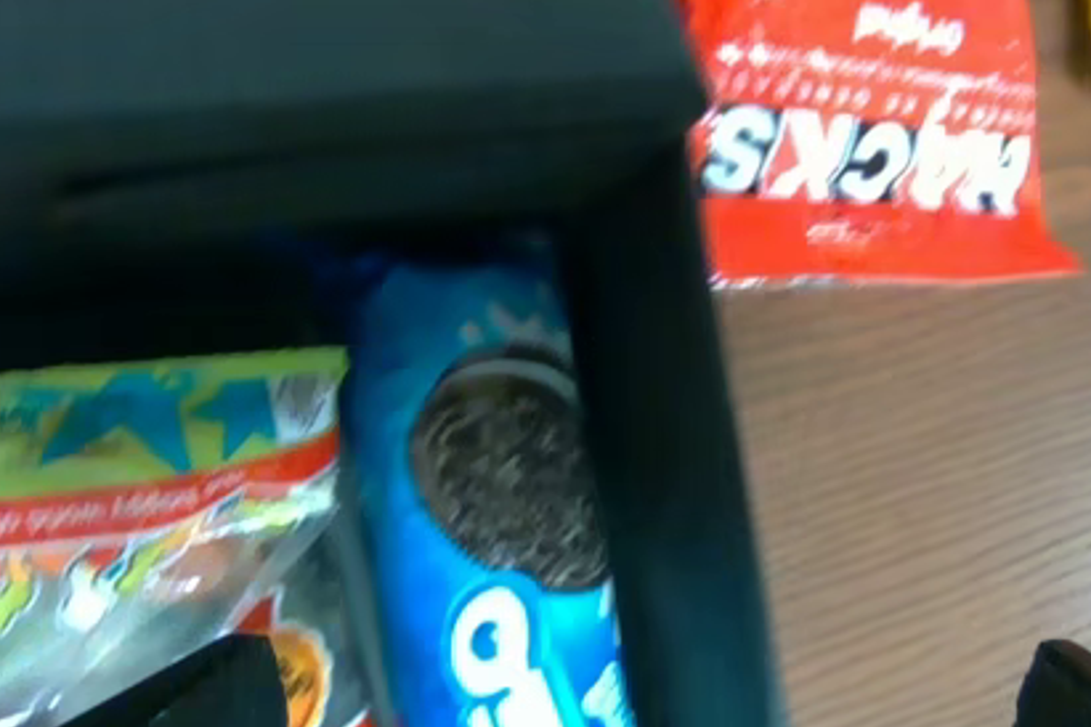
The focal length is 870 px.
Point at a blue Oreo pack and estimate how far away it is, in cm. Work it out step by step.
Position in the image: (463, 423)
Endpoints: (379, 585), (604, 546)
Span in the image = √((604 − 379)² + (585 − 546)²) = 228 px
Real span ≈ 3.9 cm
Distance from the camera = focal length × real span ÷ span in the image = 870 × 3.9 ÷ 228 = 14.9 cm
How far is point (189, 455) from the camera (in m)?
0.133
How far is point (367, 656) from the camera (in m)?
0.163
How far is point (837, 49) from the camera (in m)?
0.188
